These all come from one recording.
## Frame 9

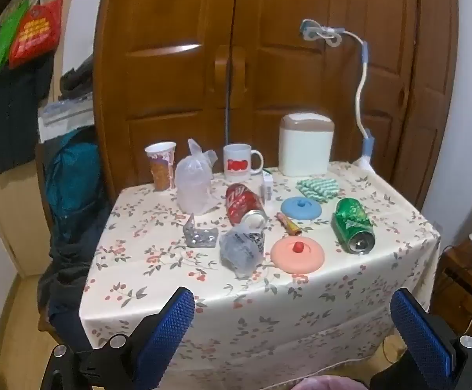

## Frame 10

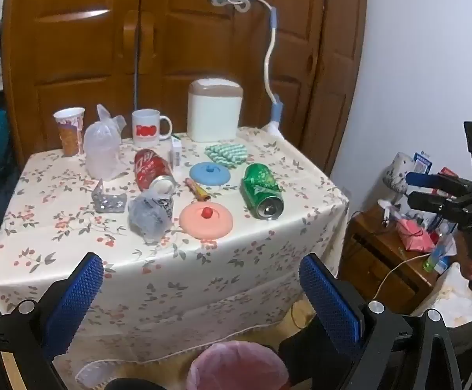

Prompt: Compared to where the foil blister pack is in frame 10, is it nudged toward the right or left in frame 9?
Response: right

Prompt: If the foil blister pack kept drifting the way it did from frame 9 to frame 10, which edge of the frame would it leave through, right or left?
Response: left

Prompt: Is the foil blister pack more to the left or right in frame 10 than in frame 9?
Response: left

